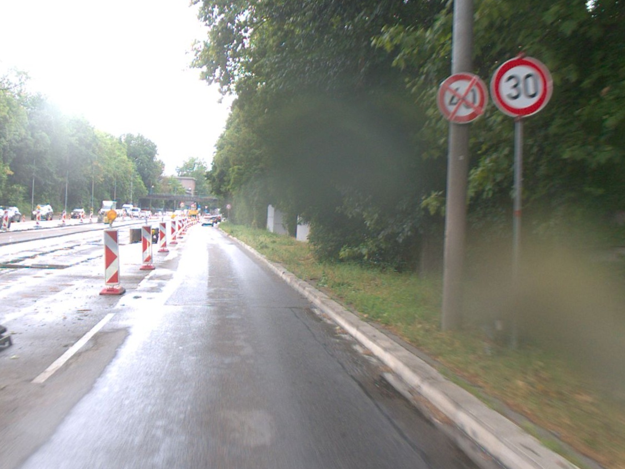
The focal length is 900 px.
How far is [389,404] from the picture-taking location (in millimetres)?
7637

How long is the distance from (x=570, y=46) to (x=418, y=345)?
4.77 metres

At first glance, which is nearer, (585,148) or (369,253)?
(585,148)

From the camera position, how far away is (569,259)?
42.0 ft

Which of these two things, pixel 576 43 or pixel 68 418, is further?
pixel 576 43

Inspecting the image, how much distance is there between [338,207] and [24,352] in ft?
55.6

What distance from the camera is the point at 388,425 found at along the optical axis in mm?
6871

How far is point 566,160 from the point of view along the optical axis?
13.1 metres

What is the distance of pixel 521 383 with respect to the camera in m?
7.33

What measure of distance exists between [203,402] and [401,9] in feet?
44.6

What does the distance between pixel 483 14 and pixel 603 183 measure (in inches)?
112

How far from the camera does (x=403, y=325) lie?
11.9 meters

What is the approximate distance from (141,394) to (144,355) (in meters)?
2.34

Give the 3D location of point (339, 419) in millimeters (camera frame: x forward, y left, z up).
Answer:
(7156, -213, -1391)

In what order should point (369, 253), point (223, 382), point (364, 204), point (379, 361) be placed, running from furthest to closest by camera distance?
point (369, 253) → point (364, 204) → point (379, 361) → point (223, 382)

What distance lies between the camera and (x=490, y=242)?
1816 cm

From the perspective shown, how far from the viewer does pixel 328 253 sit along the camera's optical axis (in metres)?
26.6

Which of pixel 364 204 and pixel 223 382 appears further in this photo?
pixel 364 204

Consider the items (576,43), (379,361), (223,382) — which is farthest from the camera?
(576,43)

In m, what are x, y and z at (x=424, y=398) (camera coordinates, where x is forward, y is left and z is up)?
(7.96, -0.97, -1.36)

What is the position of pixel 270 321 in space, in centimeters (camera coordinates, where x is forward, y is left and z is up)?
(1361, 64, -126)

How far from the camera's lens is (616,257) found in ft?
42.0

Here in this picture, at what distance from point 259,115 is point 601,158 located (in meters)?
18.8
